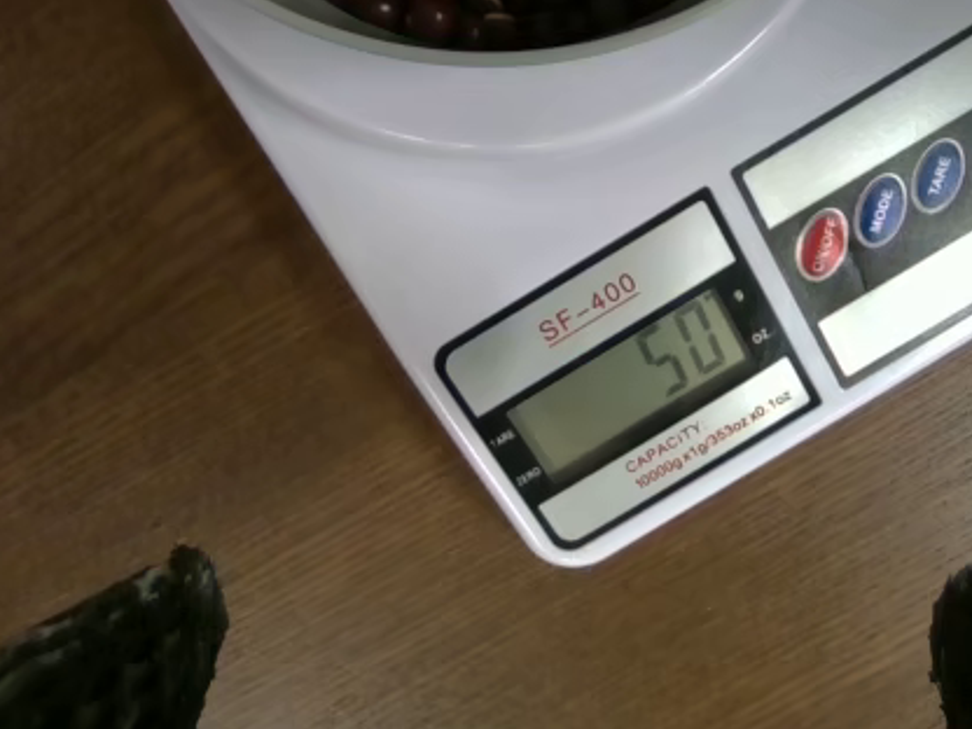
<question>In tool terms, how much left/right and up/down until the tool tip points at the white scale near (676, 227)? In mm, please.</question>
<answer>18 mm to the right, 23 mm up</answer>
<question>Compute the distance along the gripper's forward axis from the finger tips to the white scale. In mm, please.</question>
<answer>82 mm</answer>
